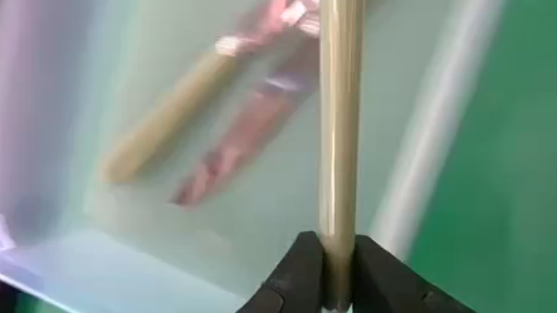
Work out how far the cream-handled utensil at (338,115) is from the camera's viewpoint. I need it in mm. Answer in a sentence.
Looking through the camera, the cream-handled utensil at (338,115) is about 91mm away.
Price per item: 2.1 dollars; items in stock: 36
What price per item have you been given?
The price per item is 2.1 dollars.
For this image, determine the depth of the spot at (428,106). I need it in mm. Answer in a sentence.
The camera's distance to the spot at (428,106) comes out to 191mm.
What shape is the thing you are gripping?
Long, straight and thin, like a rod.
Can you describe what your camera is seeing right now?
Dark gripper fingers hold a shiny, pale gold rod upright in front of a blurry, pale see-through container with a few long objects in it, and there is a green surface on the right.
